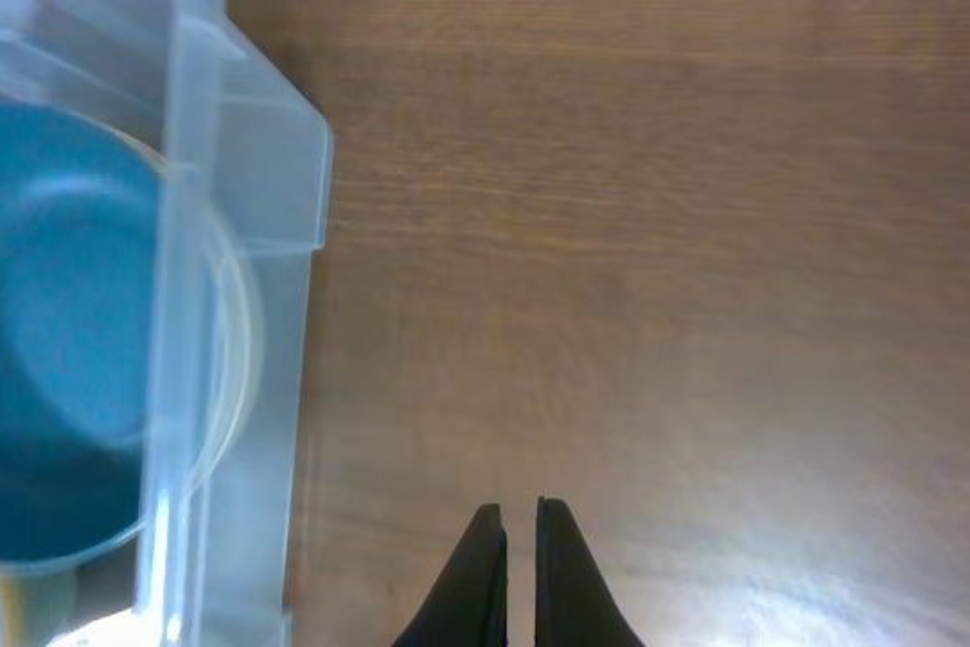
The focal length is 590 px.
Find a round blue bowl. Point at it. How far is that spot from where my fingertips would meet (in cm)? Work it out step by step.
Where the fingertips would meet: at (505, 535), depth ≈ 9.5 cm
Round blue bowl: at (47, 187), depth ≈ 28.5 cm
Ahead = object depth - fingertip depth = 28.5 - 9.5 = 19.0 cm
Right of the fingertips ≈ -22.7 cm
Down from the fingertips ≈ -10.1 cm
Straight-line distance = sqrt(ahead^2 + right^2 + down^2) = sqrt(19.0^2 + (-22.7)^2 + (-10.1)^2) = 31.3 cm
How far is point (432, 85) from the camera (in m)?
0.302
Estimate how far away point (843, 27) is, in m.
0.278
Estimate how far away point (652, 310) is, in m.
0.295
